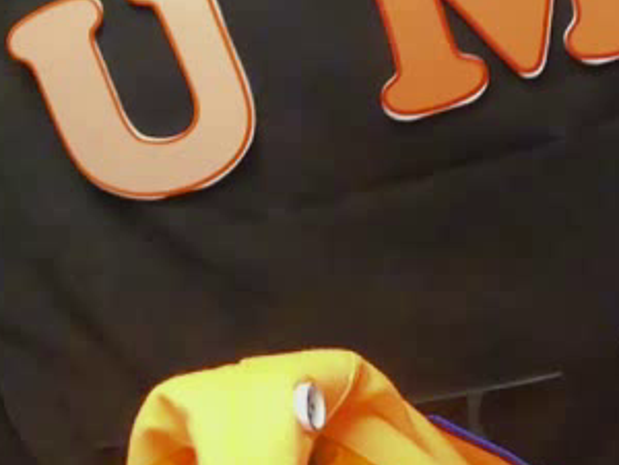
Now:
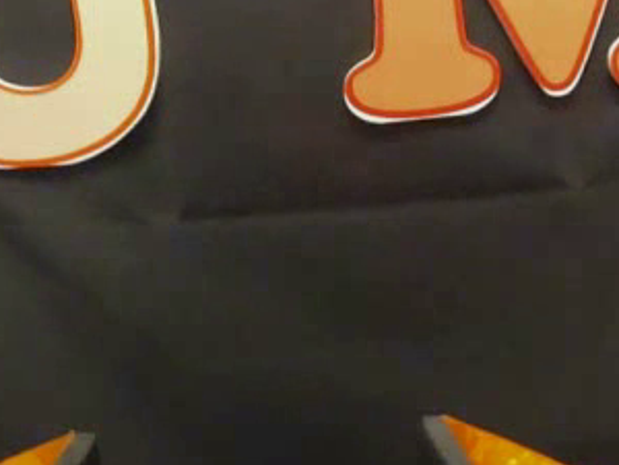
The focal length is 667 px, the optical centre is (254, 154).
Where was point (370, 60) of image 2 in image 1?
[394, 79]
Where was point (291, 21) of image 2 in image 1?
[339, 61]
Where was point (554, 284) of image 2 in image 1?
[567, 211]
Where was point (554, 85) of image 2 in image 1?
[527, 70]
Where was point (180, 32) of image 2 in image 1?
[263, 81]
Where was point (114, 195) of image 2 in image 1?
[241, 203]
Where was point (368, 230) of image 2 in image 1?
[425, 194]
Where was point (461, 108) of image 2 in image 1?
[465, 99]
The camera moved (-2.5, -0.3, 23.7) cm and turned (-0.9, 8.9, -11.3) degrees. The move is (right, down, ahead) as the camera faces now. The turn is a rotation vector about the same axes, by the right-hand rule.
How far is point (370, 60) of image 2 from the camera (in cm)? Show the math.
Same point in image 1: (394, 79)
Lens distortion: too large to triangulate
Depth ≈ 49.5 cm
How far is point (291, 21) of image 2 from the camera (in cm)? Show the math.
Same point in image 1: (339, 61)
Lens distortion: too large to triangulate
Depth ≈ 50.5 cm
